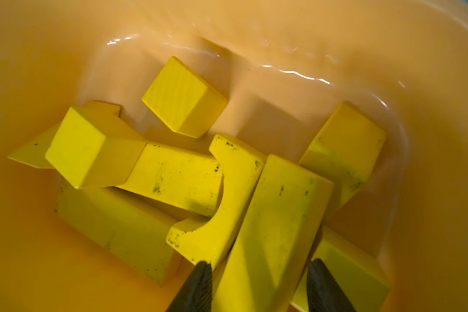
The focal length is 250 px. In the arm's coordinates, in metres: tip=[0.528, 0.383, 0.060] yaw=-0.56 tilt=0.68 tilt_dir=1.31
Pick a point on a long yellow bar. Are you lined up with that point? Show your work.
Long yellow bar: pixel (272, 238)
Where the gripper would land, going straight down: (258, 265)
Offset right in the picture ≈ 0.007 m
Offset up in the picture ≈ 0.010 m
Picture right, in the arm's axes = (cos(yaw), sin(yaw)) = (cos(-0.56), sin(-0.56)) = (0.847, -0.531)
Picture up, in the arm's axes = (-sin(yaw), cos(yaw)) = (0.531, 0.847)
Move = offset right × picture right + offset up × picture up = 0.007 × (0.847, -0.531) + 0.010 × (0.531, 0.847) = (0.011, 0.005) m
Target = tip + move = (0.528, 0.383) + (0.011, 0.005) = (0.539, 0.388) m
Distance to move = √(0.011² + 0.005²) = 0.012 m
Lined up (within 0.02 m)? 0.012 < 0.02, so yes
